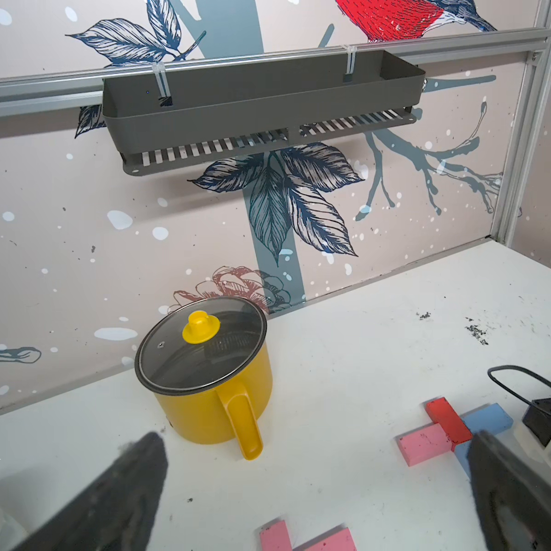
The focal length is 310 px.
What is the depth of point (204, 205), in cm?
53.9
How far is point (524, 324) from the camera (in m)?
0.557
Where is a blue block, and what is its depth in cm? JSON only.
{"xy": [489, 419], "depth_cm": 40.6}
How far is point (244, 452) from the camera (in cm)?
37.1
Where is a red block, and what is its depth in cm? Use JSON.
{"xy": [440, 410], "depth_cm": 42.3}
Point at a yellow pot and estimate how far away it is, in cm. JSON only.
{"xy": [201, 357], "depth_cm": 38.6}
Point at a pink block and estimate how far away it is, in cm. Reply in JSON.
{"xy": [428, 442], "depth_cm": 39.0}
